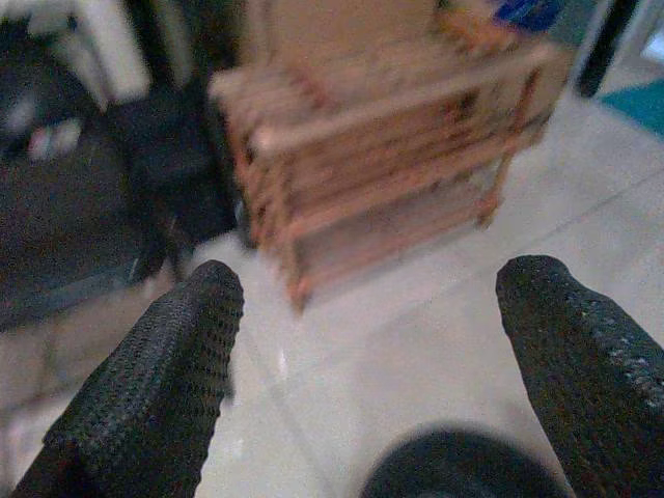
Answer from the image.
Which one's nearer, the spot at [588, 464] or the spot at [353, 279]?
Answer: It looks like the spot at [588, 464] is nearer.
camera-to-spot at [336, 367] minus camera-to-spot at [342, 104]?
Answer: Roughly 202 mm farther from the camera.
Let me know the depth of the spot at [374, 314].
Answer: Close to 891 mm.
I need the depth offset of the spot at [302, 268] relative to the spot at [147, 398], please.
Answer: About 878 mm.
Checking: how far is the spot at [588, 464] from the spot at [374, 314]?
Answer: 833 mm or so.
